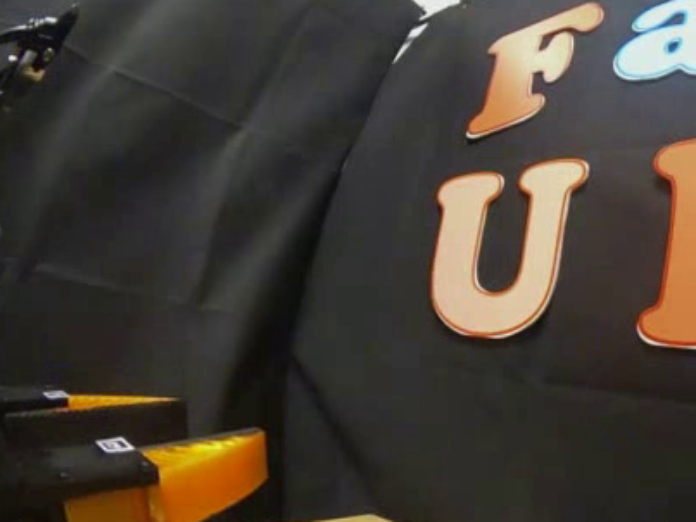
I want to know how far the surface at x=480, y=171 is from the surface at x=329, y=356. Answer: 0.462 m
Which lies at the greater depth: the surface at x=499, y=486 or the surface at x=313, y=83? Answer: the surface at x=313, y=83
Need the closer of the surface at x=341, y=121 and the surface at x=329, y=356 to the camera. Answer: the surface at x=329, y=356
Roughly how far is the surface at x=581, y=382 from the surface at x=389, y=229 in the actual scene? Answer: 0.524 m
